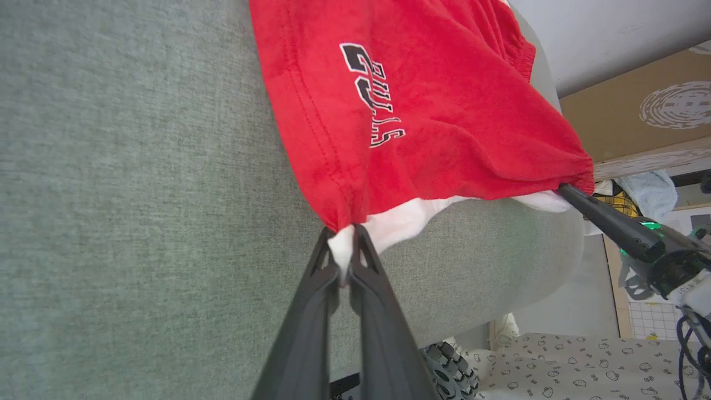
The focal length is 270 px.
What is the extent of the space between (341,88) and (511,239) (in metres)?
0.25

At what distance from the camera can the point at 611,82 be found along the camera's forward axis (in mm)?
1155

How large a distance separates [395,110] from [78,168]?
162mm

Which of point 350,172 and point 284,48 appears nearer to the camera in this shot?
point 350,172

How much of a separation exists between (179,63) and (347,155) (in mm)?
85

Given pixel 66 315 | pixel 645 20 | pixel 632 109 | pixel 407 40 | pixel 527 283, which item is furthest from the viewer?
pixel 632 109

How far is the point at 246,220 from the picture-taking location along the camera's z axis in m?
0.13

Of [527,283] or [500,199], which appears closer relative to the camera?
[500,199]

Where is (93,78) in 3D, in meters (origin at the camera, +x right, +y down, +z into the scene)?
(-0.100, -0.044, 0.101)

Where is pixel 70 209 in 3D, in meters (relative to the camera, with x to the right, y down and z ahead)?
(-0.104, 0.006, 0.096)

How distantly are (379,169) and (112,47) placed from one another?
0.423 feet

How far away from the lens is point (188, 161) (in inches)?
4.68

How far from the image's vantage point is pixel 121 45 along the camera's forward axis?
0.11 metres

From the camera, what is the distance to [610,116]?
110.5 centimetres

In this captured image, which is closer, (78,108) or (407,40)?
(78,108)

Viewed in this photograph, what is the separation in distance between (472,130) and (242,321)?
0.20 metres

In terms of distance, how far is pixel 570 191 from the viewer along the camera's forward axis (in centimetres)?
23.8

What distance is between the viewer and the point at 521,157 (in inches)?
8.75

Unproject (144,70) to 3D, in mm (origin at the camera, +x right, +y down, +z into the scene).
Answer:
(-87, -51, 111)

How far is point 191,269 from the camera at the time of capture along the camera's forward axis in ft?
0.39

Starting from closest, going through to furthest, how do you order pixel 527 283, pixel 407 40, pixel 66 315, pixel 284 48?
pixel 66 315, pixel 284 48, pixel 407 40, pixel 527 283

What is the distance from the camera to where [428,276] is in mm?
207

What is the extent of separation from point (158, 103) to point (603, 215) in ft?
1.03
